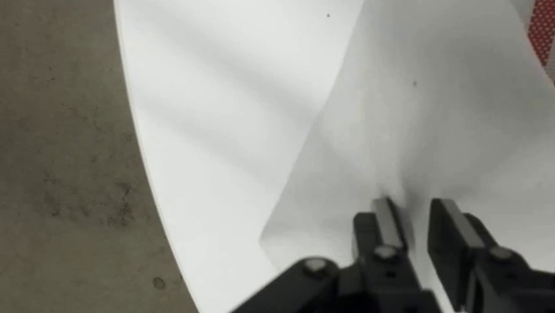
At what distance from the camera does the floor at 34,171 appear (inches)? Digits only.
44.8

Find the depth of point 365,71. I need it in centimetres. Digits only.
19.4

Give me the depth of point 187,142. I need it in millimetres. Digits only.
228

